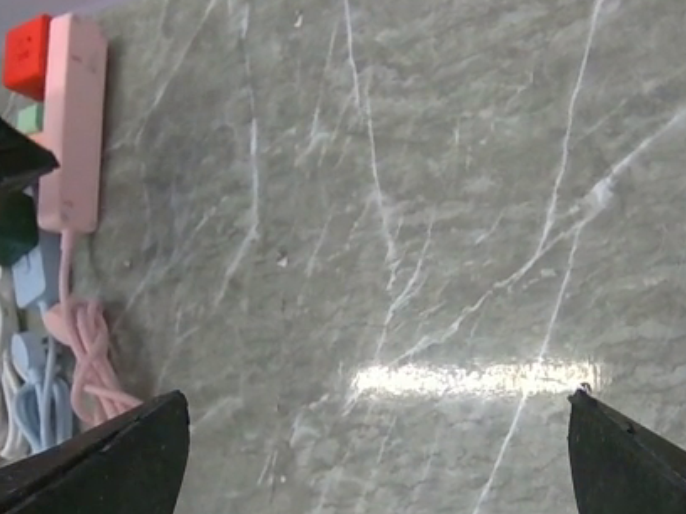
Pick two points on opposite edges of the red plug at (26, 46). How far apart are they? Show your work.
Actual size ~ 6.7 cm
Edge pixels: (22, 94), (29, 21)
Size in pixels = sqrt((29 - 22)**2 + (94 - 21)**2) = 73 px
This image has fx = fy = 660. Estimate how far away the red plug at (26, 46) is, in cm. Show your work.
Distance = focal length * actual size / size in pixels = 660 * 6.7 / 73 = 60.6 cm
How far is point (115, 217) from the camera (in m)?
0.601
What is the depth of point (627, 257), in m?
0.371
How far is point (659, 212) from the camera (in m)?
0.366
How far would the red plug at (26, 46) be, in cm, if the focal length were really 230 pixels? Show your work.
Distance = focal length * actual size / size in pixels = 230 * 6.7 / 73 = 21.1 cm
